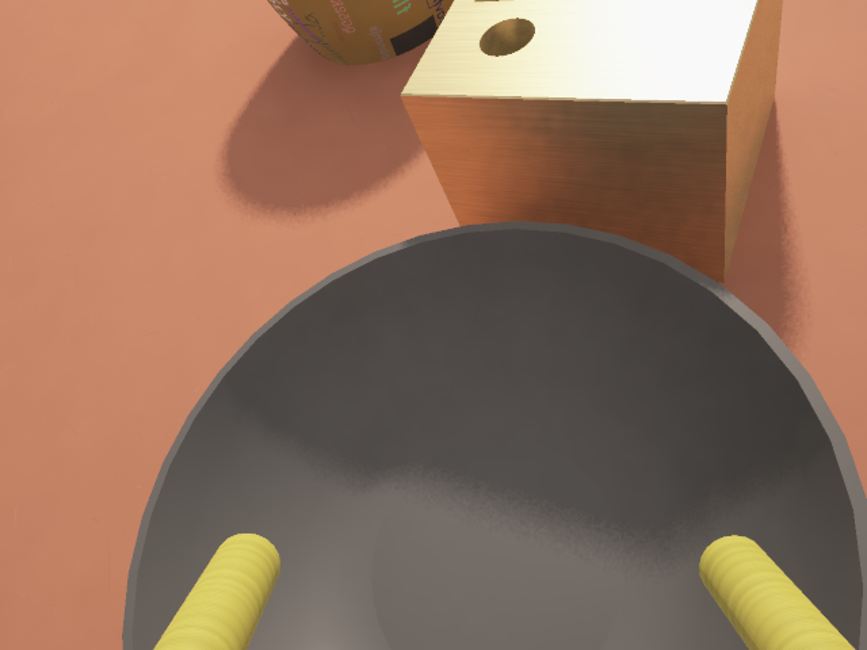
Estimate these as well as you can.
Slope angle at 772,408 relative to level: 61 degrees
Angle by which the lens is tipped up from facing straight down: 38 degrees
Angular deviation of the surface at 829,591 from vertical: 27 degrees
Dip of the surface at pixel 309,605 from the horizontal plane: 33 degrees
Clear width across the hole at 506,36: 0.017 m
